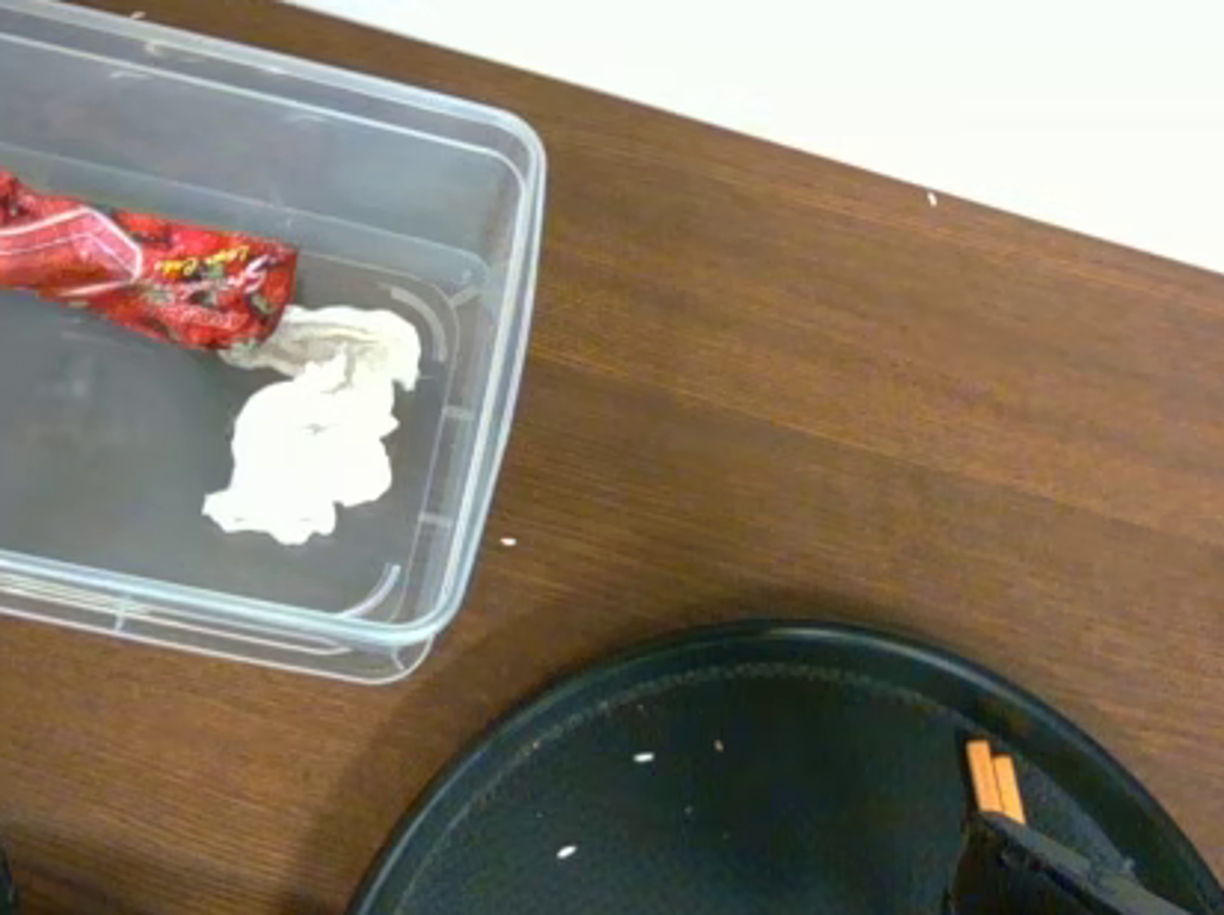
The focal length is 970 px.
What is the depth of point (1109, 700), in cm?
40.7
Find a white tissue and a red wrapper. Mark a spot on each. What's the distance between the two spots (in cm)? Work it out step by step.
White tissue: at (345, 350), depth ~ 37.2 cm
Red wrapper: at (185, 279), depth ~ 38.1 cm
Difference in the image plane ~ 7.2 cm
Depth difference = 38.1 - 37.2 = 0.9 cm
Total distance = sqrt(difference in the image plane**2 + depth difference**2) = sqrt(7.2**2 + 0.9**2) = 7.3 cm
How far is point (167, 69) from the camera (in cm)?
34.5
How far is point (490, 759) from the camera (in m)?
0.356
